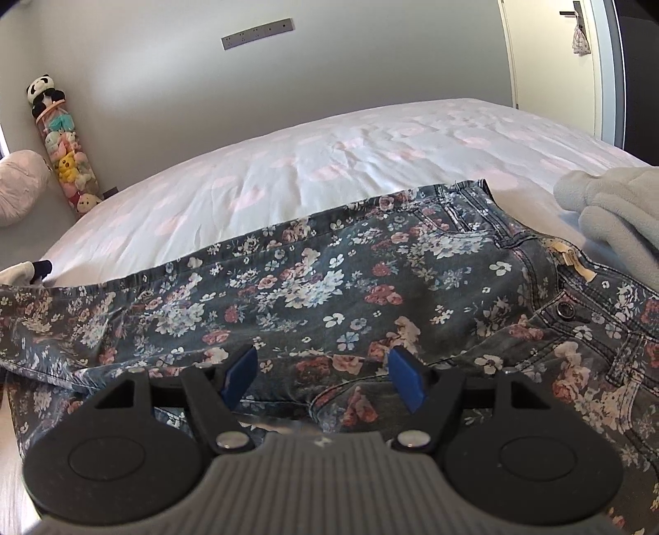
### How far into the scene is point [177, 434], counting from the camera? [metres] Leave out the unit.
0.05

### Is the camera closer to point [100, 93] than to point [121, 184]? (yes/no)
yes

### depth of point [385, 80]
[metres] Leave out the unit.
1.55

### What's the range from the camera to point [392, 39]? [metres] Leave out the unit.
1.39

### distance camera point [460, 135]
[metres] Leave out the unit.
0.55

### What distance is point [261, 188] from the camera at? [metres] Leave out the unit.
0.52

### What distance is there between point [100, 93] and point [460, 135]? [metres] Leave out the unit.
2.07

### Give the 3D distance separating point [392, 39] and point [177, 434]. [metres] Leave out the unit.
2.00

